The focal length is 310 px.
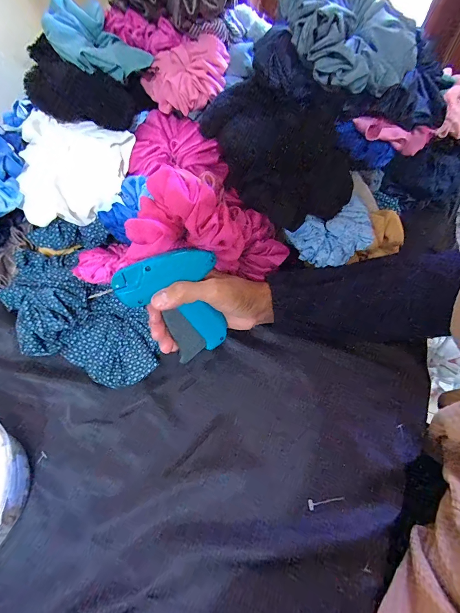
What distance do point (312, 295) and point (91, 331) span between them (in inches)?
10.05

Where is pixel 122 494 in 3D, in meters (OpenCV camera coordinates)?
(-0.100, 0.174, 0.297)

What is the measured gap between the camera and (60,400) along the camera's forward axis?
0.334m

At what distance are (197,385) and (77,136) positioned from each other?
0.305m

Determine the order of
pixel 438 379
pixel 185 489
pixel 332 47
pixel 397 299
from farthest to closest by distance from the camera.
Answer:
pixel 438 379
pixel 397 299
pixel 185 489
pixel 332 47

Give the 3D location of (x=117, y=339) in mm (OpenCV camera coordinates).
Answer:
(-126, 36, 347)

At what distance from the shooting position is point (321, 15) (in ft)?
0.779

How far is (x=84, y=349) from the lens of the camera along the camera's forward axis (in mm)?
343

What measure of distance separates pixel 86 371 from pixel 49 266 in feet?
0.458

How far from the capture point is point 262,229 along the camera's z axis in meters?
0.329

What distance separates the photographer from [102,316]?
13.78 inches

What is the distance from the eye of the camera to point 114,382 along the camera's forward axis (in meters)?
0.335

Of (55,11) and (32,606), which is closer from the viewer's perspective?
(32,606)

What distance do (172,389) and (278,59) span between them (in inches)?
13.77

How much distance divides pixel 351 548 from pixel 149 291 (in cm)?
28.5

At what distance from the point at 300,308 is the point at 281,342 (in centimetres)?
4.7

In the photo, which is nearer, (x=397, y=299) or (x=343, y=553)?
(x=343, y=553)

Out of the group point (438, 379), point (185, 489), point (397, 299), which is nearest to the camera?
point (185, 489)

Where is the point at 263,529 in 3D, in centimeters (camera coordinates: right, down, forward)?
(2.9, 19.5, 27.7)

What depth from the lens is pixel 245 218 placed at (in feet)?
1.059

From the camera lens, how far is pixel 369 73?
10.39 inches

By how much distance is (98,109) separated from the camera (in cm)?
34.3
